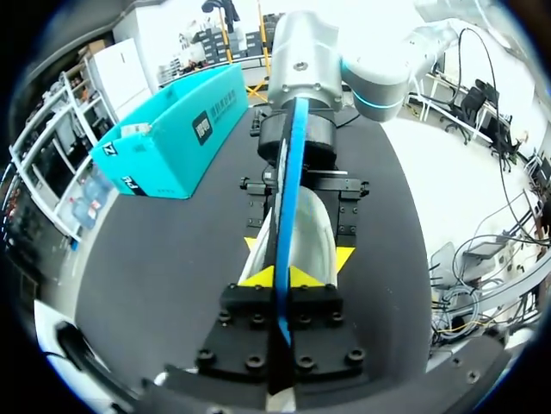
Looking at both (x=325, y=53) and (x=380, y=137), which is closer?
(x=325, y=53)

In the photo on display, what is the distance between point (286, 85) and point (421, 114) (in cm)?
300.2

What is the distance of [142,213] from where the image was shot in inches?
12.13

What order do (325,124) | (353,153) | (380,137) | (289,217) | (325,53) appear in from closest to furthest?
(289,217)
(325,124)
(325,53)
(353,153)
(380,137)

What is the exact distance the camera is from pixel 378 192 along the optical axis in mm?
278

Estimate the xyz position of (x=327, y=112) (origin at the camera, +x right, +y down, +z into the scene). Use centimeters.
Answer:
(5.0, -9.4, 16.7)

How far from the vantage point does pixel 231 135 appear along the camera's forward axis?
430mm

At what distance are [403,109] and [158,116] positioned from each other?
10.301ft

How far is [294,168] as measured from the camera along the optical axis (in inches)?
3.48

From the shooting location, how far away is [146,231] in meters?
0.279

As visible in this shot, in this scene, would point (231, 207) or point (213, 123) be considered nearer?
point (231, 207)

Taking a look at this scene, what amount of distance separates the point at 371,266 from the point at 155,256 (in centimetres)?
33.4

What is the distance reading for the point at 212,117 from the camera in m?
0.345

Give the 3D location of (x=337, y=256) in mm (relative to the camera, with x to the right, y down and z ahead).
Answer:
(61, 56, 179)

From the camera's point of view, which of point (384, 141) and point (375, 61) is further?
point (384, 141)

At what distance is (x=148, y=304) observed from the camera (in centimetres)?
19.5

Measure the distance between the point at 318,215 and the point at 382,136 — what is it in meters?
0.372

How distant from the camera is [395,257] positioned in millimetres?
208

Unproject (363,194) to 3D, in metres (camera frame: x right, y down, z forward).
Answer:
(0.092, -0.010, 0.182)

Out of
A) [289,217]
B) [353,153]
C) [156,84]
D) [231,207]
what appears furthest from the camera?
[156,84]

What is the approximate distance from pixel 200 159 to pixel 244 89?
313 mm

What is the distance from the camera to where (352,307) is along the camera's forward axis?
18.0cm

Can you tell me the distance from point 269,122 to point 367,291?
0.720 ft
